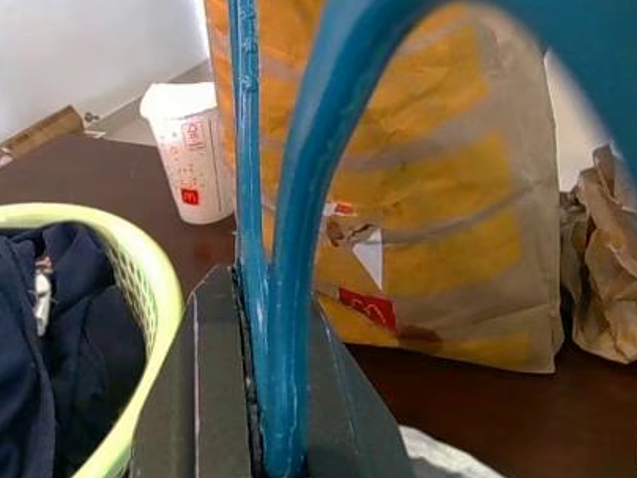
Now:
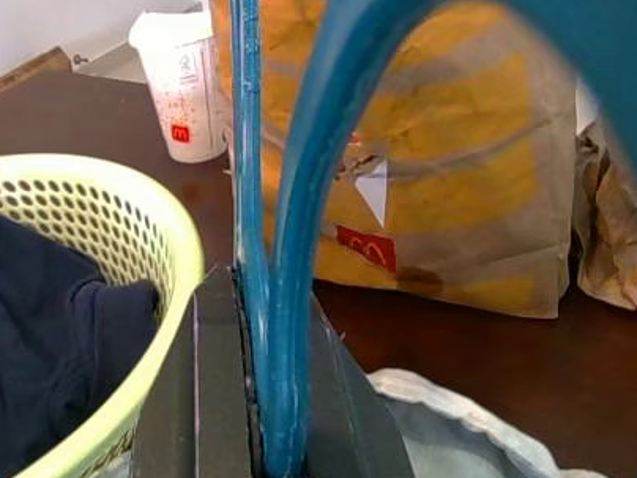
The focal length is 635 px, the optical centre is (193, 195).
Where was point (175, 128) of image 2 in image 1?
[185, 191]
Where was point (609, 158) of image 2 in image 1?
[594, 221]
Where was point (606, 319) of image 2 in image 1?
[601, 373]
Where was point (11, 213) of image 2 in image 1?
hidden
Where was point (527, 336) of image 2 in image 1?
[525, 392]
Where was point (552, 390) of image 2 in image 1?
[549, 444]
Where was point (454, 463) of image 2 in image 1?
out of view
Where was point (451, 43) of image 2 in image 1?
[434, 122]
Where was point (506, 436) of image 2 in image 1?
out of view
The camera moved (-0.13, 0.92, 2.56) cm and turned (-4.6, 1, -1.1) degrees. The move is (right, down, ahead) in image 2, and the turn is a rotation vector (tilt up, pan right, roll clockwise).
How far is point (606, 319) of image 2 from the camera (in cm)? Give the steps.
Match in image 1: (601, 373)
Lens distortion: small
With the camera's turn undone = (601, 373) rotated by (4.6, -1, 1.1) degrees = (575, 325)
Parallax in x = 575 - 606 = -31 px
Pixels from centre = 575 - 193 = 382 px
Depth = (focal length * move right - pixels from centre * move ahead) / parallax = (635 * (-0.13) - 382 * 2.56) / (-31) = (-82.55 - 977.92) / (-31) = -1060.47 / (-31) = 34.2 cm
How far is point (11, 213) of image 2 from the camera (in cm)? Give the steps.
Match in image 1: hidden, so can't triangulate
Estimated depth ≈ 45.5 cm
